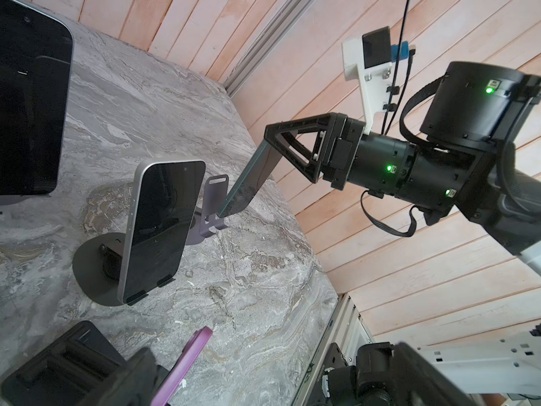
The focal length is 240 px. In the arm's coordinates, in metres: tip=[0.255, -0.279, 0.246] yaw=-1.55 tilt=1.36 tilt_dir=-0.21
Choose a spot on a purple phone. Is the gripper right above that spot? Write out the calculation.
Purple phone: pixel (189, 365)
Spot straight below the gripper: (170, 392)
Gap right in the picture: about 0.007 m
Gap up in the picture: about 0.014 m
Picture right, in the arm's axes = (cos(yaw), sin(yaw)) = (cos(-1.55), sin(-1.55)) = (0.021, -1.000)
Picture up, in the arm's axes = (-sin(yaw), cos(yaw)) = (1.000, 0.021)
Move = gap right * picture right + gap up * picture up = 0.007 * (0.021, -1.000) + 0.014 * (1.000, 0.021) = (0.014, -0.007) m
New position = tip + move = (0.255, -0.279) + (0.014, -0.007) = (0.269, -0.286) m
Distance to move = sqrt(0.014^2 + (-0.007)^2) = 0.016 m
Lined up (within 0.02 m)? 0.016 < 0.02, so yes
